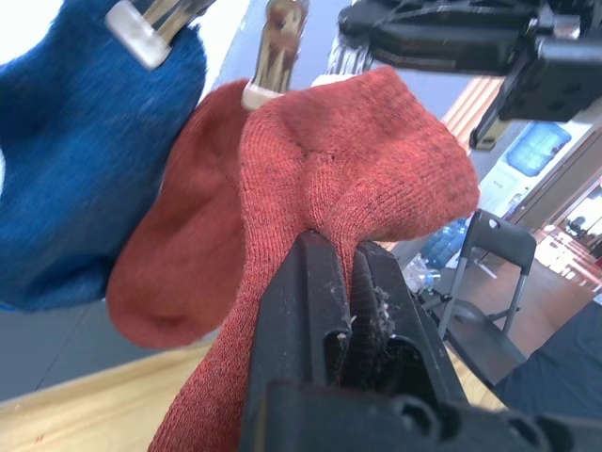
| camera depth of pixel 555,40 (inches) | 5.0 |
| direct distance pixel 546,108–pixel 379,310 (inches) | 4.8 |
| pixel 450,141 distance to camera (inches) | 4.1 |
